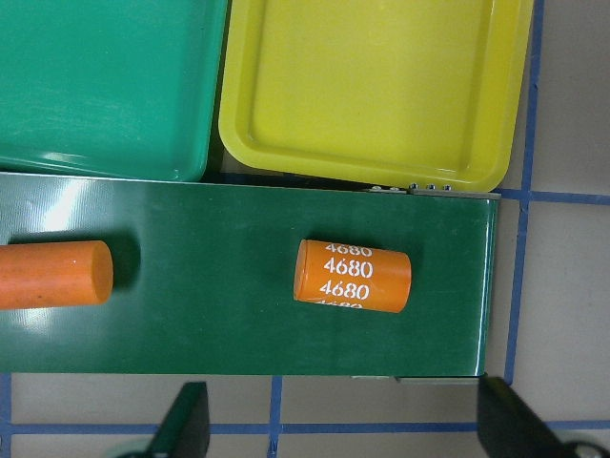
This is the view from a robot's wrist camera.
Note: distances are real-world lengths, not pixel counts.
As the crow flies, the spot at pixel (422, 229) to the spot at pixel (371, 316) is 3.2 inches.
The extra depth of the spot at pixel (588, 166) over the spot at pixel (189, 339) is 3.9 inches.
The spot at pixel (371, 316) has a depth from the camera of 14.1 inches.
In this image, the depth of the spot at pixel (425, 386) is roughly 17.4 inches.
The spot at pixel (131, 173) appears at a camera distance of 15.1 inches.
